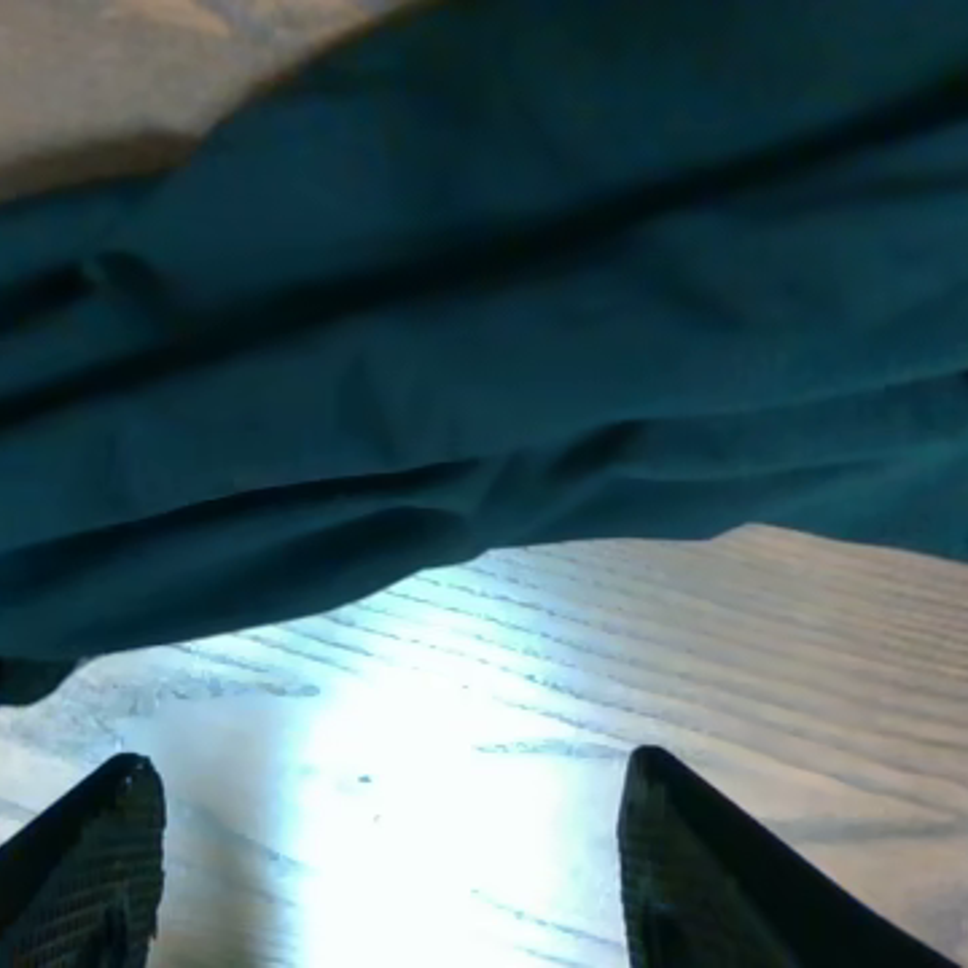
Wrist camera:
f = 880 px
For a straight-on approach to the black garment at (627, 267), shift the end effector 2.4 in to the right and 1.1 in up.
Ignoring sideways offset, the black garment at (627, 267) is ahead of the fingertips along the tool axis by 5.3 in.
